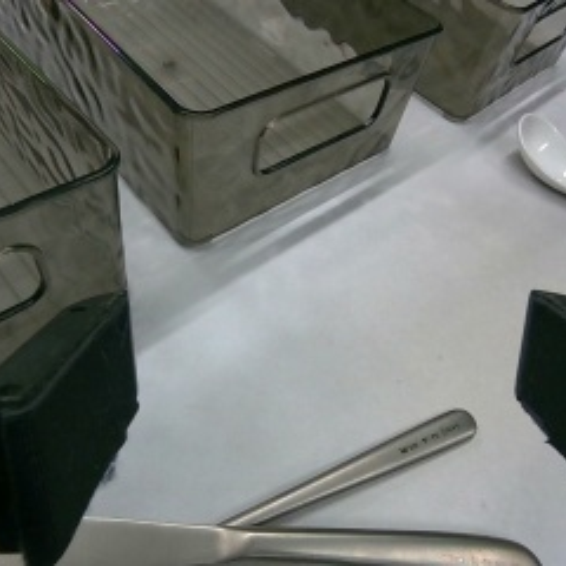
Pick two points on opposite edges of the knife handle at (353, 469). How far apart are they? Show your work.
Real size ≈ 10.8 cm
Edge pixels: (222, 524), (473, 419)
Apparent size = √((473 - 222)² + (524 - 419)²) = 272 px
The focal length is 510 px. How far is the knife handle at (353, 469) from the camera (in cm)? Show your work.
Depth = focal length · real size / apparent size = 510 · 10.8 / 272 = 20.2 cm
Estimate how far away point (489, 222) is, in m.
0.287
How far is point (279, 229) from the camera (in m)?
0.257
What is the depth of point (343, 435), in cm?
20.1
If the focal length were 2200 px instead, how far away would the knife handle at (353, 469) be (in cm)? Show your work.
Depth = focal length · real size / apparent size = 2200 · 10.8 / 272 = 87.4 cm
